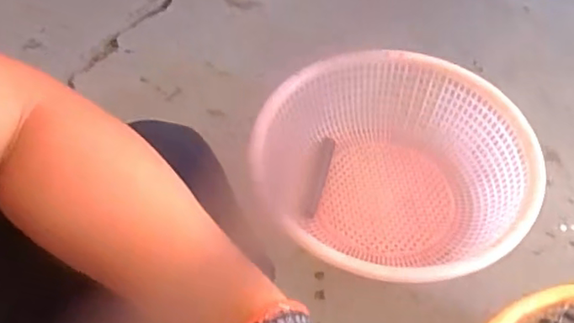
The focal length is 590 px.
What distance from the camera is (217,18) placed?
1.246 meters

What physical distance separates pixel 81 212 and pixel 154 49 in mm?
912

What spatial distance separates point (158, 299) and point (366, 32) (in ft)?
3.153

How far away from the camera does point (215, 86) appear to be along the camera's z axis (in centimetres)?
114.6

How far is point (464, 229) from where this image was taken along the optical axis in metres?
0.896

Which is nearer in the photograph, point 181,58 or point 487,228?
point 487,228

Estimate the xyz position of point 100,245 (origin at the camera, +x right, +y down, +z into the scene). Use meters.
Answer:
(-0.099, 0.044, 0.316)

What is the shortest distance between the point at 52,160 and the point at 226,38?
0.925 metres

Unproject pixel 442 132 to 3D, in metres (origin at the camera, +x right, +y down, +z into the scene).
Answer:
(0.254, -0.047, 0.972)

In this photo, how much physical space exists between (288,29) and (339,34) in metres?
0.105

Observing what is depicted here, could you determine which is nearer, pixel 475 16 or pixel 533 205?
pixel 533 205

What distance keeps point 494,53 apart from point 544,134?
0.726 ft

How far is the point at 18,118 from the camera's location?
0.317 m

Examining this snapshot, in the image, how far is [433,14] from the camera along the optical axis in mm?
1197

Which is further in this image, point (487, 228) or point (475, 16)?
point (475, 16)

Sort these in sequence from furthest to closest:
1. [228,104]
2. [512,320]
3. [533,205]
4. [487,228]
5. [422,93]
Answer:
[228,104], [422,93], [487,228], [533,205], [512,320]

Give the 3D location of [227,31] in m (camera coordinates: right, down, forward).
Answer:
(-0.122, -0.267, 1.219)

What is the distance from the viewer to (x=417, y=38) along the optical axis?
1.183m

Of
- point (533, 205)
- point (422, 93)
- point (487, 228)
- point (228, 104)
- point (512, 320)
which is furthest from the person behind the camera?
point (228, 104)

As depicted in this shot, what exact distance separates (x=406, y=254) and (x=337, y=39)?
50.4cm

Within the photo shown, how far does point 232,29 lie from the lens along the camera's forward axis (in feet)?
4.014

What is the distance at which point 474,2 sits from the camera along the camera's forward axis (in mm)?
1214

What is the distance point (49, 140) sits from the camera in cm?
31.7
